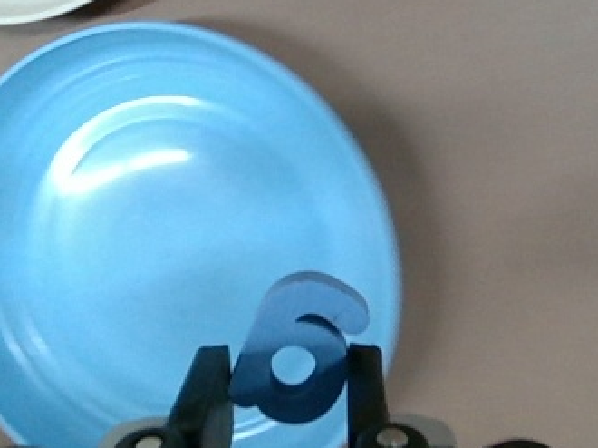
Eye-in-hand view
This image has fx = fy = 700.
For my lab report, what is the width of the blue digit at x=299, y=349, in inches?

0.8 in.

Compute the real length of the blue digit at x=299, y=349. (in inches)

1.3 in.

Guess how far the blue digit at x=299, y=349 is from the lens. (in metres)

0.149 m.

